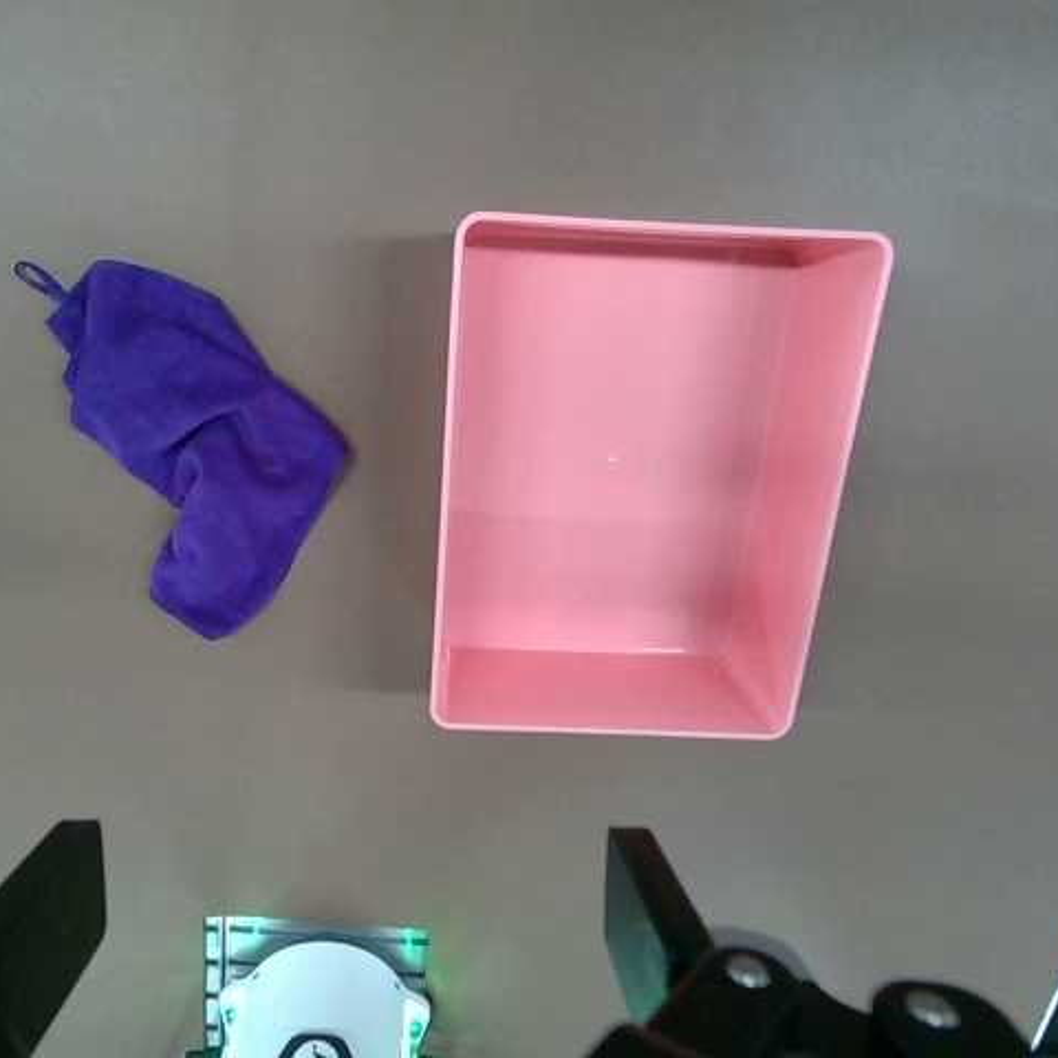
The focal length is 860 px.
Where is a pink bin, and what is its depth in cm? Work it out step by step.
Position in the image: (470, 472)
Edges: (444, 469), (842, 491)
Apparent span = √((842 − 444)² + (491 − 469)²) = 399 px
Physical span ≈ 25.6 cm
Distance from the camera = focal length × physical span / apparent span = 860 × 25.6 / 399 = 55.2 cm
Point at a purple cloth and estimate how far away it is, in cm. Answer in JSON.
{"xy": [206, 441], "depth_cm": 57.7}
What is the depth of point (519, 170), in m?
0.543
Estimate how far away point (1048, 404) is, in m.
0.593
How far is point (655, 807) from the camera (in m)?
0.706
